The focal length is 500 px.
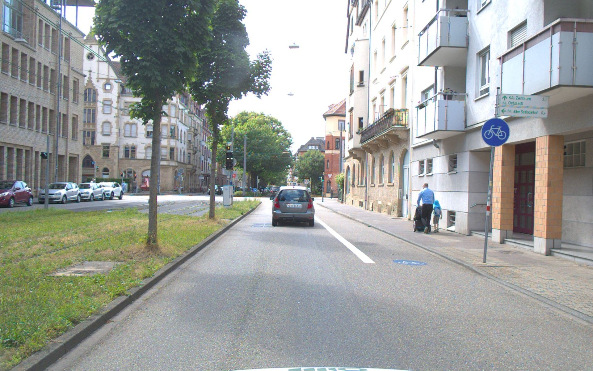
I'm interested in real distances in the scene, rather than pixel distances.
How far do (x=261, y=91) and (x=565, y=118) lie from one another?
1101cm

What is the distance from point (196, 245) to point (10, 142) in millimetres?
29880

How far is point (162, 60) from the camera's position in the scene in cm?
1003

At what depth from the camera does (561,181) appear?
14.0 m

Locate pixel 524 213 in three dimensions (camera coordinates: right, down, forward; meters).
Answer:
(7.46, 0.98, 16.65)

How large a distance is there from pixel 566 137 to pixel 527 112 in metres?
4.09

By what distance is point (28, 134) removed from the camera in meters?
38.1

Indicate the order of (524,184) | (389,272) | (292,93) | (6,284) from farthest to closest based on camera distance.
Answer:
(292,93)
(524,184)
(389,272)
(6,284)

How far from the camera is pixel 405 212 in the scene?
1075 inches

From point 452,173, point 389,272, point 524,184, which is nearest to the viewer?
point 389,272

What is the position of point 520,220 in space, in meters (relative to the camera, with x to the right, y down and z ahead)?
(7.43, 1.23, 16.91)

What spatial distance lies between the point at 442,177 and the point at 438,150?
4.04 feet

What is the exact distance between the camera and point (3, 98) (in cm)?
3522

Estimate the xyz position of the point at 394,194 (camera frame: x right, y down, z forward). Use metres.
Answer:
(5.42, 0.67, 29.09)

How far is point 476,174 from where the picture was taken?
17.4 meters

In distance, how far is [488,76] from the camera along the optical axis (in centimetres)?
1640

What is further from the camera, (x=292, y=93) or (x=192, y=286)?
(x=292, y=93)

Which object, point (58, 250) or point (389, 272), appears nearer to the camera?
point (389, 272)

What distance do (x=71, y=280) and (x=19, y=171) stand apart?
116ft

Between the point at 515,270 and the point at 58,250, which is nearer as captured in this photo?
the point at 515,270

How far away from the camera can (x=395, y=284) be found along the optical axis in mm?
7929

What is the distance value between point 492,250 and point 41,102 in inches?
1516

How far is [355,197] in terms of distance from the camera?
44.1m
